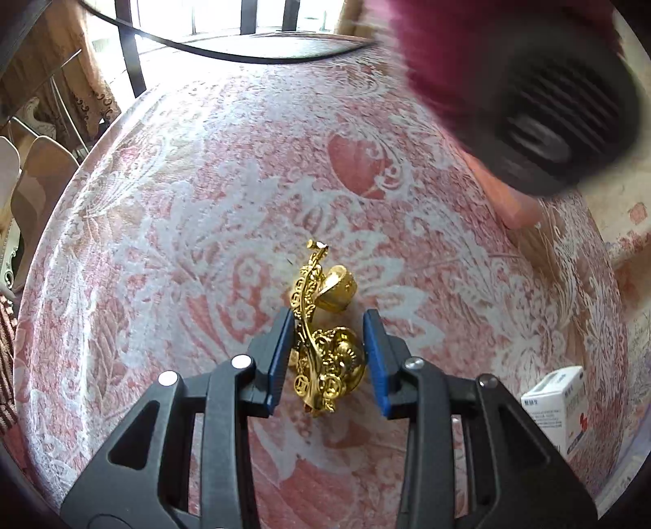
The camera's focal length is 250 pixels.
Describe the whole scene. A gripper with dark arms and blue-edged tips is positioned around an ornate gold object on a round table covered with a pink and white patterned cloth. A small white box sits near the right edge of the table, and a blurry dark object with a reddish sleeve-like part is at the upper right. Bright windows and curtains are visible in the background.
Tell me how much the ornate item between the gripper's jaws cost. Can't tell from the photo.
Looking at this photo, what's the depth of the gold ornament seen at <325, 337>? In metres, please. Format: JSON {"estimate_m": 0.105}
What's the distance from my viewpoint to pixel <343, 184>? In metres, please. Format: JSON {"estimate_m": 0.170}
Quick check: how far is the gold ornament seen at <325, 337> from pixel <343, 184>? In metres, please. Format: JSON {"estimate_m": 0.108}
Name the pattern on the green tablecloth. The cloth is pink and white, not green; its pattern is floral.
